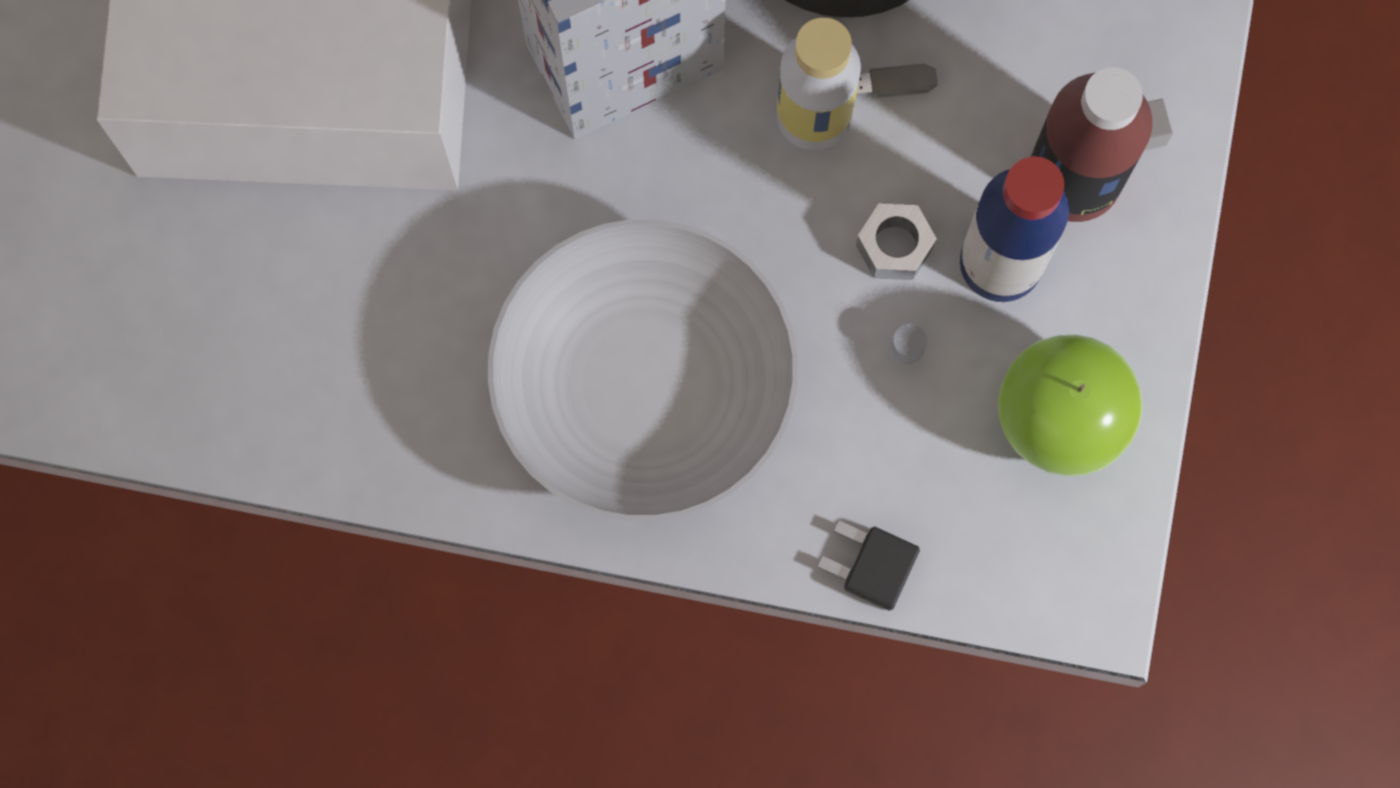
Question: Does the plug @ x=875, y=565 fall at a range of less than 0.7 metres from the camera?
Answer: Nope.

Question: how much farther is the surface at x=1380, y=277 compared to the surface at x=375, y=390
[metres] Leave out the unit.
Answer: 0.92

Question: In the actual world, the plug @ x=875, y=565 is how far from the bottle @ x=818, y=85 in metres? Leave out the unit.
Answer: 0.26

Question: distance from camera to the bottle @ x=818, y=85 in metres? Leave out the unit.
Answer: 1.33

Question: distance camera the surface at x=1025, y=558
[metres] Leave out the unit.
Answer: 1.36

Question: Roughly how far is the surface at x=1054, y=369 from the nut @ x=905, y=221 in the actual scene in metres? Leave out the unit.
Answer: 0.14

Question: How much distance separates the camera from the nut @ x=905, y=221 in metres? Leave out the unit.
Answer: 1.39

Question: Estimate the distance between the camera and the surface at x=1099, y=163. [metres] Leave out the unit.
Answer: 1.31

